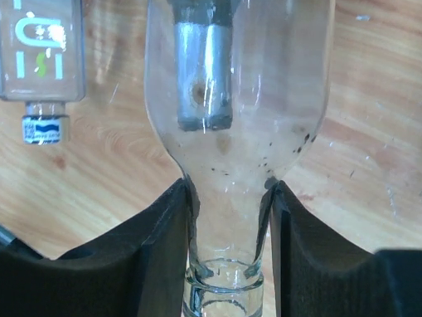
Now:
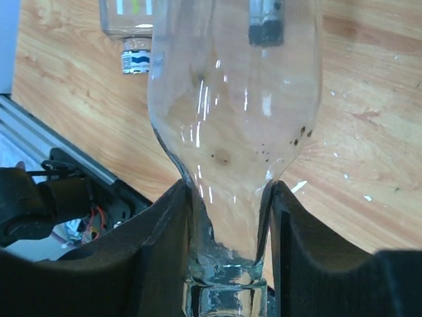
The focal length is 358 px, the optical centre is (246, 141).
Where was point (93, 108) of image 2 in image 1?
out of view
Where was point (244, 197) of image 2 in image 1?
moved
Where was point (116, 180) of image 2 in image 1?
[13, 240]
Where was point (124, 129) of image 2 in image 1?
[25, 183]
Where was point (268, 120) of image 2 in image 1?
moved
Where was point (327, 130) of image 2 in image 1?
hidden
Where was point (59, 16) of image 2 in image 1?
out of view
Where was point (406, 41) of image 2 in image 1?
[341, 130]
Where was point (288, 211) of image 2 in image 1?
on the gripper
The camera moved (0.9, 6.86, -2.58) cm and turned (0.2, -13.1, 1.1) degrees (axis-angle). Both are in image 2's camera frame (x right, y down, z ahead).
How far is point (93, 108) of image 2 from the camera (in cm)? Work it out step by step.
Match in image 1: out of view, so can't triangulate
Estimated depth ≈ 51.0 cm
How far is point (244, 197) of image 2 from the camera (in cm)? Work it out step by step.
Match in image 1: it moved, so can't triangulate
Estimated depth ≈ 11.6 cm
